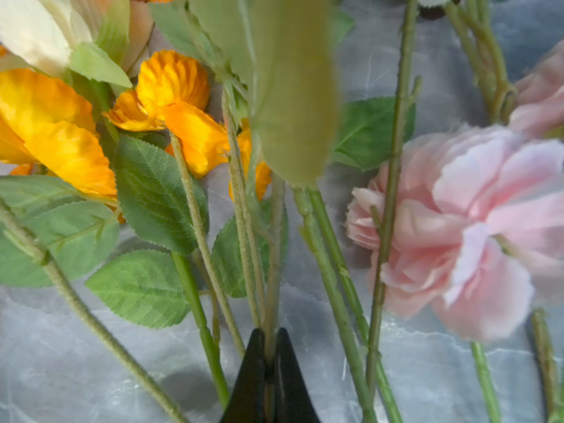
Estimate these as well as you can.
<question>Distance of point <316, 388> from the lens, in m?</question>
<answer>About 0.117 m</answer>
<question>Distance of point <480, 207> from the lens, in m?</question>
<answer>About 0.075 m</answer>
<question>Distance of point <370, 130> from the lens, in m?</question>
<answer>About 0.111 m</answer>
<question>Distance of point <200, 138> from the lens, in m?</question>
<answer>About 0.106 m</answer>
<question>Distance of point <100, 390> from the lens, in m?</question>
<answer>About 0.119 m</answer>
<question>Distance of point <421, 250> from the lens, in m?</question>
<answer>About 0.084 m</answer>
